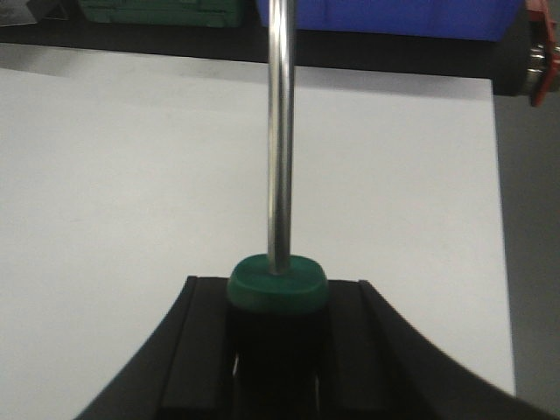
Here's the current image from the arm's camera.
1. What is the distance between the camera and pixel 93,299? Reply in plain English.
560 millimetres, roughly.
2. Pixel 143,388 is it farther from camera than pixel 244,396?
No
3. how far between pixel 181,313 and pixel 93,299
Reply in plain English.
Approximately 525 millimetres.
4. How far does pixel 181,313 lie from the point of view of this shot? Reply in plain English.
Pixel 181,313 sits about 95 millimetres away.
